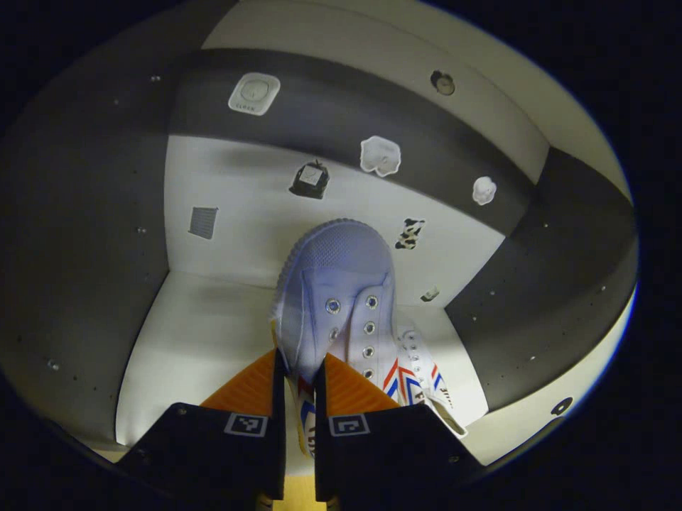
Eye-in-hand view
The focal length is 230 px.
- the spot at (241, 399) observed depth: 0.073 meters.
- depth at the spot at (402, 273): 0.334 meters.
- distance between the spot at (125, 150) and the spot at (384, 113): 0.216 meters.
- the spot at (150, 229) z-depth: 0.162 meters.
